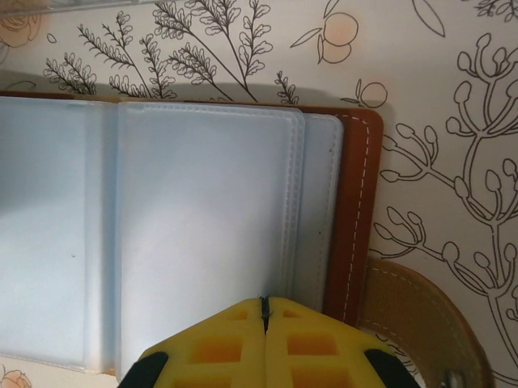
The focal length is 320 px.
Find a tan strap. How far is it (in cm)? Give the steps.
Pixel: (413, 316)
Edge pixels: (404, 353), (451, 301)
Span in pixels = sqrt((451 - 404)^2 + (353 - 301)^2) = 70 px
Physical span: about 2.0 cm
Depth = focal length * physical span / span in pixels = 320 * 2.0 / 70 = 9.1 cm
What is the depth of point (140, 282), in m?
0.10
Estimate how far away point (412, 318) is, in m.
0.09
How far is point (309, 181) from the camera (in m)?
0.09
